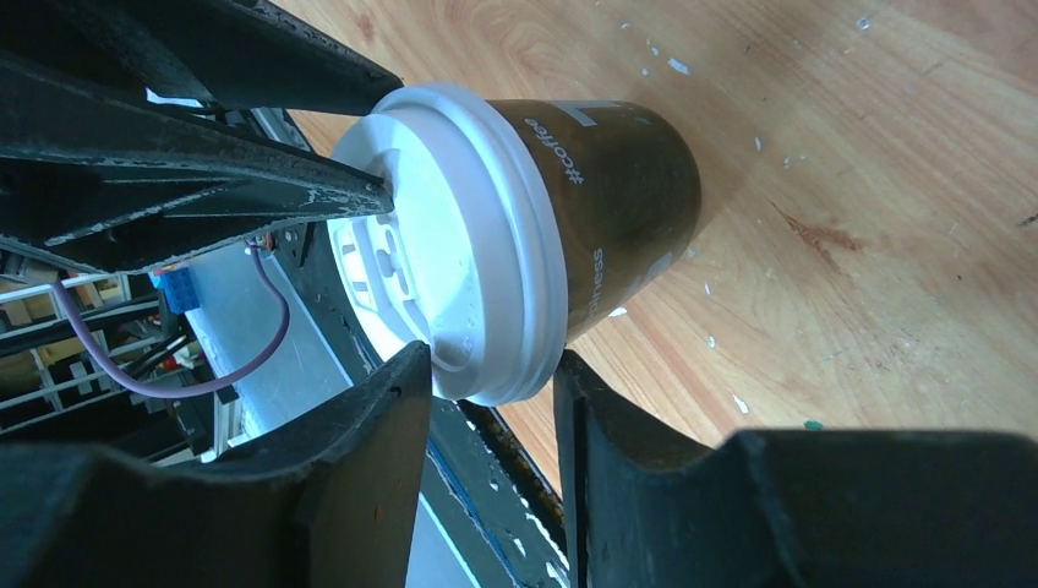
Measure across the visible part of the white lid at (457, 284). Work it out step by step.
True size ≈ 8.2 cm
Opposite edges: (404, 88), (490, 405)
Size in the image = √((490 − 404)² + (405 − 88)²) = 328 px
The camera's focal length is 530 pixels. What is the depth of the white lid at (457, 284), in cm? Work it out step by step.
Distance = focal length × true size ÷ size in the image = 530 × 8.2 ÷ 328 = 13.2 cm
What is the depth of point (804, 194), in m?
0.162
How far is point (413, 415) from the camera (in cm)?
11.7
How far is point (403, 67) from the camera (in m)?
0.285
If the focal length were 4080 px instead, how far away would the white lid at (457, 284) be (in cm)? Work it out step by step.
Distance = focal length × true size ÷ size in the image = 4080 × 8.2 ÷ 328 = 102.0 cm
